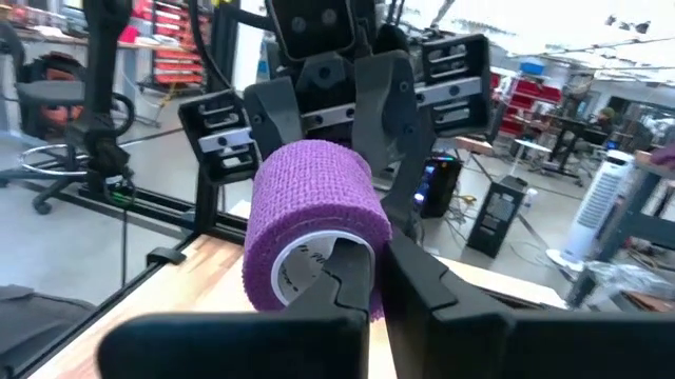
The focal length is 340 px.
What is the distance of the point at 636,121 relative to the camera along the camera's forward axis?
158.05 inches

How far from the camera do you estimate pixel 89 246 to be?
1.60 meters

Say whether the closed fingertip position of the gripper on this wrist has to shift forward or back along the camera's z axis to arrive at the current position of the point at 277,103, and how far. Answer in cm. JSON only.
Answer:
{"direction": "forward", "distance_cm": 7.6}

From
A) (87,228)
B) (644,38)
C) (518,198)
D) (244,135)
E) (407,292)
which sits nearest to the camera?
(407,292)

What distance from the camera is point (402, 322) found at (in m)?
0.07

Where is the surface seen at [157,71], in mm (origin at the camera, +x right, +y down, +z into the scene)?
(-2207, -1446, 4201)

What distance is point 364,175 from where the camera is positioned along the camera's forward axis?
0.12m

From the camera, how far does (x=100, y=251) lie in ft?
5.22

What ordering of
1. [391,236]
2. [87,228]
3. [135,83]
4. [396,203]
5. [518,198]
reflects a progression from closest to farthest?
1. [391,236]
2. [396,203]
3. [87,228]
4. [518,198]
5. [135,83]

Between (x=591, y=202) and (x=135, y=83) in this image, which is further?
(x=135, y=83)

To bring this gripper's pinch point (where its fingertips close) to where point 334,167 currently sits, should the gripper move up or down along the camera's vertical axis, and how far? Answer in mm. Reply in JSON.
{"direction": "up", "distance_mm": 25}

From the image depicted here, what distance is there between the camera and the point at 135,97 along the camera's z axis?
3538mm

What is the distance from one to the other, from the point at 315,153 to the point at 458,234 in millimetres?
2788

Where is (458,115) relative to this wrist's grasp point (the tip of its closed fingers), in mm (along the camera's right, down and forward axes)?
(63, -62, 95)

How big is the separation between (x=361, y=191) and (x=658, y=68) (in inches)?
210.86

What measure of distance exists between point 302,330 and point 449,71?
19.8cm

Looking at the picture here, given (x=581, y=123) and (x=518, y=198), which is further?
(x=581, y=123)

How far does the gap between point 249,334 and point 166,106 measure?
4.47 meters

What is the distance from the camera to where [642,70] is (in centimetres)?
389.1

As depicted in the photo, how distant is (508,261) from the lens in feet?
8.01

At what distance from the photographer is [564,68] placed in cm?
418.8

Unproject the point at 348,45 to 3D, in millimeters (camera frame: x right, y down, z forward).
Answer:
(7, -81, 194)

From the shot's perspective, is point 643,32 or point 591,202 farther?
point 643,32

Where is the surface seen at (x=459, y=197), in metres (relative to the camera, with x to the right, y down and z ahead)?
(1.231, 0.099, 3.395)

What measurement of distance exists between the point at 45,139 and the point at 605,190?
3.95m

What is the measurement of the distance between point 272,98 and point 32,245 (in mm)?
1923

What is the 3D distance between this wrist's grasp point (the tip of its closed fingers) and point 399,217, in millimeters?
471
